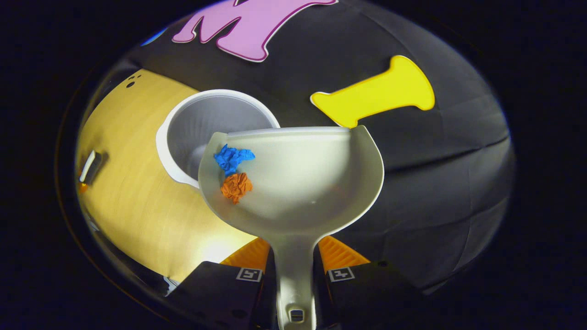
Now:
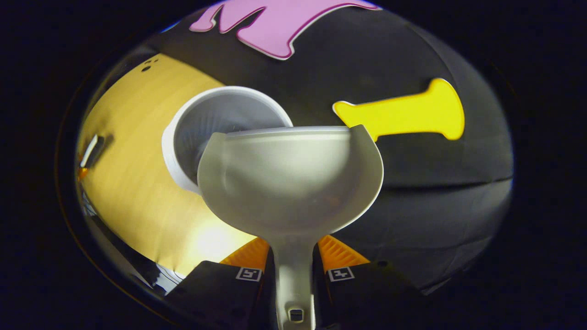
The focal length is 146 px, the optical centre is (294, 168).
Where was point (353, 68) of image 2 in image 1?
[322, 60]
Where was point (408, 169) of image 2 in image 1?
[394, 148]
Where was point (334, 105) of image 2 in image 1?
[311, 97]
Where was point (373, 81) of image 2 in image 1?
[341, 69]
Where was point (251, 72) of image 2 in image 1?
[232, 77]
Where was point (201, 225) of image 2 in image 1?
[201, 231]
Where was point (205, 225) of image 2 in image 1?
[204, 231]
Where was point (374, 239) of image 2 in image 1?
[378, 225]
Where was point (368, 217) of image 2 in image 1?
hidden
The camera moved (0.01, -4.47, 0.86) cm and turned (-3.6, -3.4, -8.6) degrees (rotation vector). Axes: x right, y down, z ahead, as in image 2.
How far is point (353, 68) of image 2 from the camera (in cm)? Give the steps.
Same point in image 1: (322, 60)
Lens distortion: too large to triangulate
Estimated depth ≈ 17.5 cm
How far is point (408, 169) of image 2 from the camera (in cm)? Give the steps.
Same point in image 1: (394, 148)
Lens distortion: too large to triangulate
Estimated depth ≈ 31.8 cm
